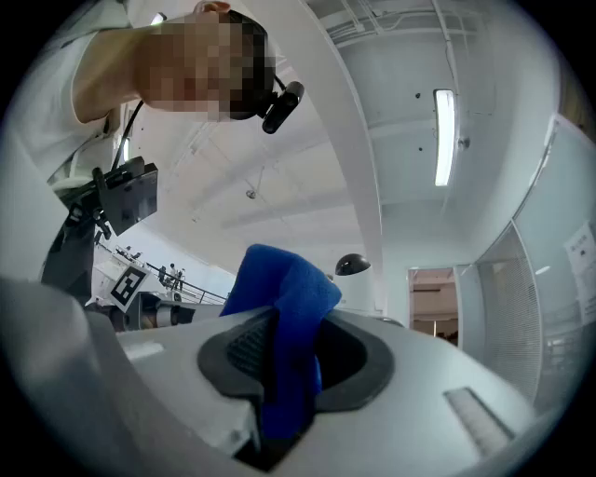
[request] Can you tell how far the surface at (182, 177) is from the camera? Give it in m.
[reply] 2.856 m.
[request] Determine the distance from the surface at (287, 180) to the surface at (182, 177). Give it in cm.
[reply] 282.0 cm.
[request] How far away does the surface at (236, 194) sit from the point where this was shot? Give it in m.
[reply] 3.046 m.
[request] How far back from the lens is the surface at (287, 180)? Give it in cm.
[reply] 257.0 cm.
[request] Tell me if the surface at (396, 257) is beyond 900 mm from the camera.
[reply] Yep.
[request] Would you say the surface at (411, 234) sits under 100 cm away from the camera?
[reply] Nope.
